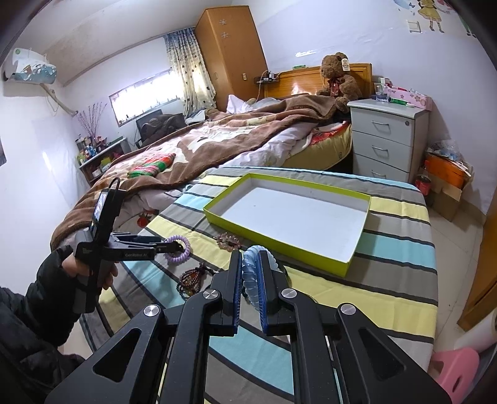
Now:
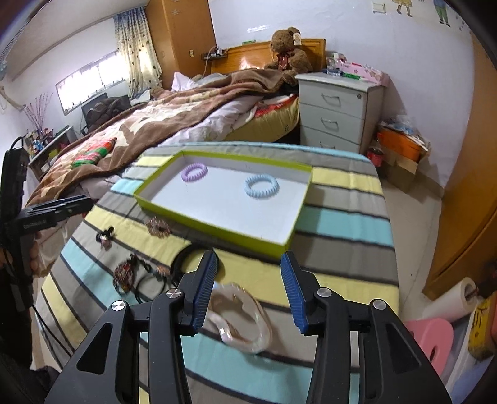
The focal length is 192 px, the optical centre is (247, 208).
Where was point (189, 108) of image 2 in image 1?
[247, 131]
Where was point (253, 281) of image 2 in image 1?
[316, 295]
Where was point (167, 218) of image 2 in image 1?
[236, 233]
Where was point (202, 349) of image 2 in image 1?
[261, 353]
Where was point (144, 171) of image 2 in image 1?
[210, 188]
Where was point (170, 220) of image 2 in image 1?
[239, 236]
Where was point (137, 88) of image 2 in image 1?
[192, 108]
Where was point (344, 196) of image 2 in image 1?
[396, 223]
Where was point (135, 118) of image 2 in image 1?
[193, 137]
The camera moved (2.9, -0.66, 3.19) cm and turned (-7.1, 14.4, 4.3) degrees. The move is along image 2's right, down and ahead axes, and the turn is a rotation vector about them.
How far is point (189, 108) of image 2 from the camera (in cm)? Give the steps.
In image 1: (247, 131)
Lens distortion: too large to triangulate
Estimated depth ≈ 102.2 cm
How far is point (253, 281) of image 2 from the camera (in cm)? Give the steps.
In image 1: (316, 295)
Lens distortion: too large to triangulate
Estimated depth ≈ 20.2 cm
